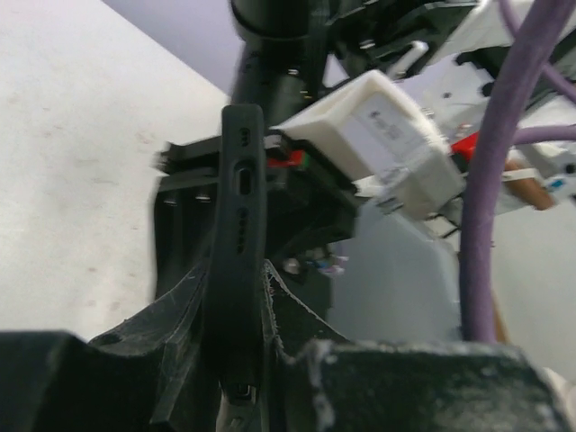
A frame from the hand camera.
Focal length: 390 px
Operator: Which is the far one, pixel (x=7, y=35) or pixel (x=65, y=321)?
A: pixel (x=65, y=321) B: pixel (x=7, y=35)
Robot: B
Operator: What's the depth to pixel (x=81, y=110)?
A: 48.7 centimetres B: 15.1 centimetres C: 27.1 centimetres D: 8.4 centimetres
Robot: A
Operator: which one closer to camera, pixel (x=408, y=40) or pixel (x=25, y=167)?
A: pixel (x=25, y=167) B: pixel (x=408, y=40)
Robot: B
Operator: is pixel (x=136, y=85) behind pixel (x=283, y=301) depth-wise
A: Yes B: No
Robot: A
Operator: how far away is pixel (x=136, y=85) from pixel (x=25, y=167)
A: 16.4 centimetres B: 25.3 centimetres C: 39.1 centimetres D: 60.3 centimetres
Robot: B
